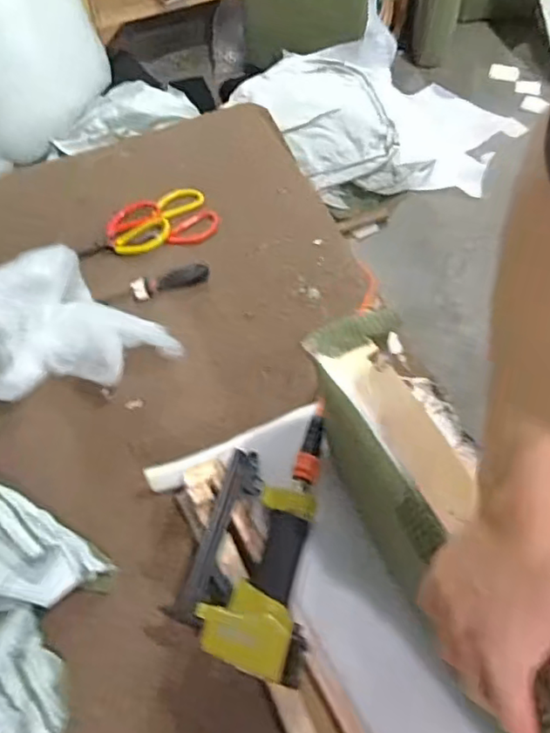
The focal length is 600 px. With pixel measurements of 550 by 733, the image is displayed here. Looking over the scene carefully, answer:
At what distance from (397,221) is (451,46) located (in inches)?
28.14

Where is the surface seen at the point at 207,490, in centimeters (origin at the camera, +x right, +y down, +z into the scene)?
(-8.1, 13.6, 72.4)

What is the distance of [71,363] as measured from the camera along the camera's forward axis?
2.752 feet

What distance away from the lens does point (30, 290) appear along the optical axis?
831mm

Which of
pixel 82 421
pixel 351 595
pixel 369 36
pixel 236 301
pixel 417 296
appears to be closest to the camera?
pixel 351 595

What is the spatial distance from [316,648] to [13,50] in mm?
1666

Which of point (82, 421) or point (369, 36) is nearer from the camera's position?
point (82, 421)

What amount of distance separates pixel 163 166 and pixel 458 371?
2.478 feet

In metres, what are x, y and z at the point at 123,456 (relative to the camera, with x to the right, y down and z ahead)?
(-0.203, 0.111, 0.808)

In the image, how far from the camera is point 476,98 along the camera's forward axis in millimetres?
1683

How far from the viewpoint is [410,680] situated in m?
0.641

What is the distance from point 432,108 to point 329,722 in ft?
4.999

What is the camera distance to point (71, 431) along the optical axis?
812 mm

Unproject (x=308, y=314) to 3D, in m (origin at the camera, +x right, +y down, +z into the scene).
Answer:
(0.048, -0.087, 0.908)

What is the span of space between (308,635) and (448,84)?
1.612 meters

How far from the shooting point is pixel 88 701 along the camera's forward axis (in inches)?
26.65

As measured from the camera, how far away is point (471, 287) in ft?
4.485

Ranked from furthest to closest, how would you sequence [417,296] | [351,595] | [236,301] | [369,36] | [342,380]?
[369,36]
[417,296]
[236,301]
[351,595]
[342,380]

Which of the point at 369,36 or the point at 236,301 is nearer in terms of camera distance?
the point at 236,301

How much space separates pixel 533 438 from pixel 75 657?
55.2 centimetres

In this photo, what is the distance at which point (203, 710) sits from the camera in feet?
2.239

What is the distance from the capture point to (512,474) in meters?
0.391

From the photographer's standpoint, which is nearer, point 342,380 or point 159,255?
point 342,380
